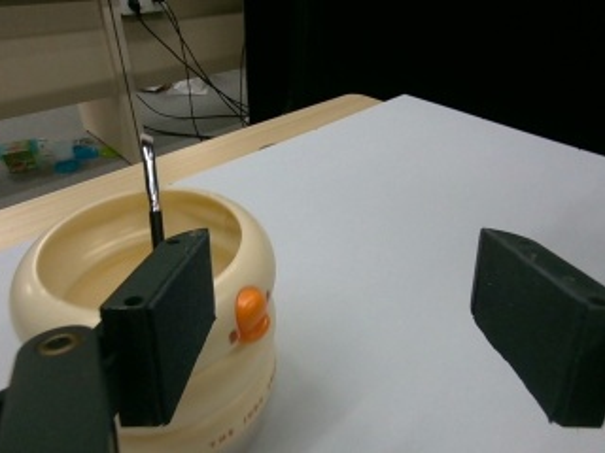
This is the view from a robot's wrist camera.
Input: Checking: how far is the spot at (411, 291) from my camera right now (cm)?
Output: 28.7 cm
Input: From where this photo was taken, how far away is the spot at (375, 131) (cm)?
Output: 50.7 cm
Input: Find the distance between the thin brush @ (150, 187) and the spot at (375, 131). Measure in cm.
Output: 36.9 cm
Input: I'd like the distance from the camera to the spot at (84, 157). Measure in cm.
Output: 182.5 cm
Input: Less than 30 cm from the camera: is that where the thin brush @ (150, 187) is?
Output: yes
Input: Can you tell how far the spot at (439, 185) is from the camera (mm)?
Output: 406 mm
